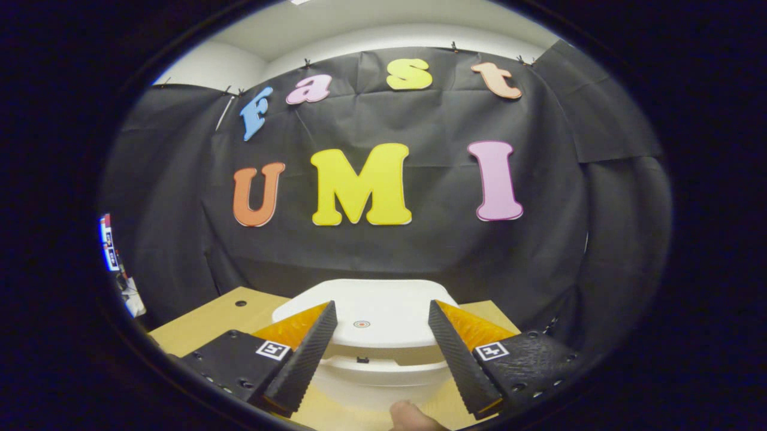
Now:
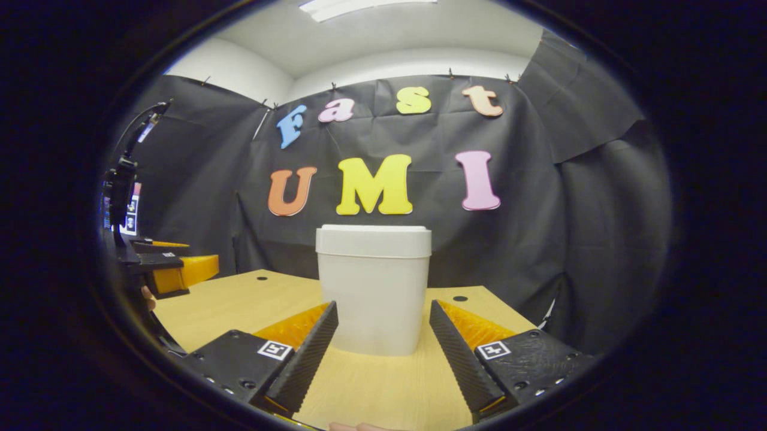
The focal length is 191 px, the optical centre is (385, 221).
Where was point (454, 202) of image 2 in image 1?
[466, 210]
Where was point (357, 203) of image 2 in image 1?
[338, 210]
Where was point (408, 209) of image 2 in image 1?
[406, 218]
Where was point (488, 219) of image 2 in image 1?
[505, 229]
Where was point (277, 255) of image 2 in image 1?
[253, 275]
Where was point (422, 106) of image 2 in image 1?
[421, 81]
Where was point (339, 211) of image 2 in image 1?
[316, 220]
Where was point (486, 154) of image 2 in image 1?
[507, 147]
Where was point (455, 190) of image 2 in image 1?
[468, 193]
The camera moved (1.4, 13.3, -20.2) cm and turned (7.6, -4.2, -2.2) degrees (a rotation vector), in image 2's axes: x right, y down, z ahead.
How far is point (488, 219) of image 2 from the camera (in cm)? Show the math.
Match in image 1: (505, 229)
Lens distortion: too large to triangulate
Estimated depth ≈ 71.7 cm
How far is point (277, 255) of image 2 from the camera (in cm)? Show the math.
Match in image 1: (253, 275)
Lens distortion: too large to triangulate
Estimated depth ≈ 89.9 cm
